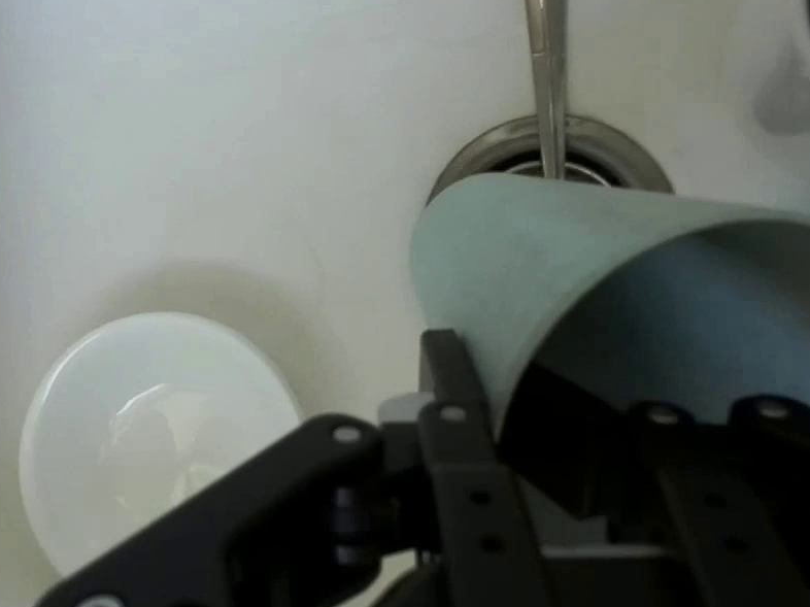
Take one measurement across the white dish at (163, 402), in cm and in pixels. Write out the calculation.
True size ≈ 12.9 cm
Opposite edges: (22, 491), (250, 343)
Apparent size = √((250 - 22)² + (491 - 343)²) = 272 px
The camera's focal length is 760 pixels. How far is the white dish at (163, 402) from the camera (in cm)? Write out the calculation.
Depth = focal length × true size / apparent size = 760 × 12.9 / 272 = 36.0 cm
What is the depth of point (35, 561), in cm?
35.7
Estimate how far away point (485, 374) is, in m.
0.146
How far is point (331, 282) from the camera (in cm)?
36.1
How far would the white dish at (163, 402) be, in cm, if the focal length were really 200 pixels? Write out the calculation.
Depth = focal length × true size / apparent size = 200 × 12.9 / 272 = 9.5 cm
